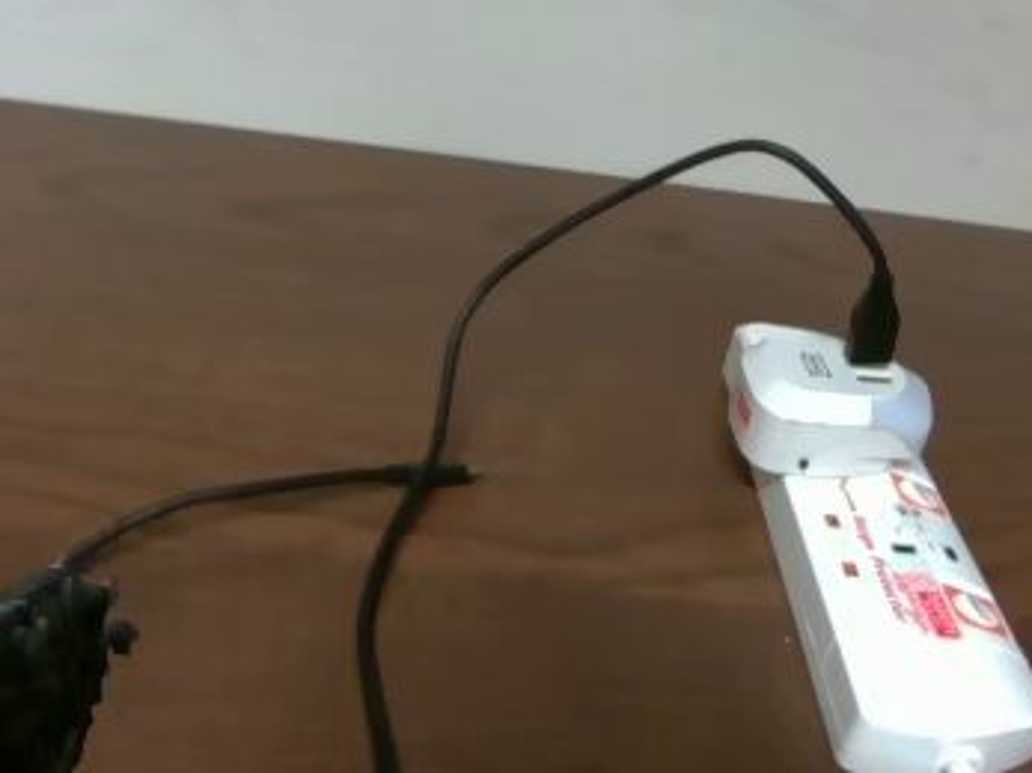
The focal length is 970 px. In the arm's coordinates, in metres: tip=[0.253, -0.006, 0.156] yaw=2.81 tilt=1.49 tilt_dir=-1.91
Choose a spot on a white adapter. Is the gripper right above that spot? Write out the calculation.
White adapter: pixel (801, 393)
Where the gripper would land: below the picture
Error right in the picture: about 0.091 m
Error up in the picture: about 0.207 m
Picture right, in the arm's axes = (cos(yaw), sin(yaw)) = (cos(2.81), sin(2.81)) = (-0.946, 0.326)
Picture up, in the arm's axes = (-sin(yaw), cos(yaw)) = (-0.326, -0.946)
Move = error right * picture right + error up * picture up = 0.091 * (-0.946, 0.326) + 0.207 * (-0.326, -0.946) = (-0.154, -0.166) m
Target = tip + move = (0.253, -0.006) + (-0.154, -0.166) = (0.099, -0.172) m
Length of the move = sqrt((-0.154)^2 + (-0.166)^2) = 0.226 m
Lined up (within 0.02 m)? 0.226 >= 0.02, so no
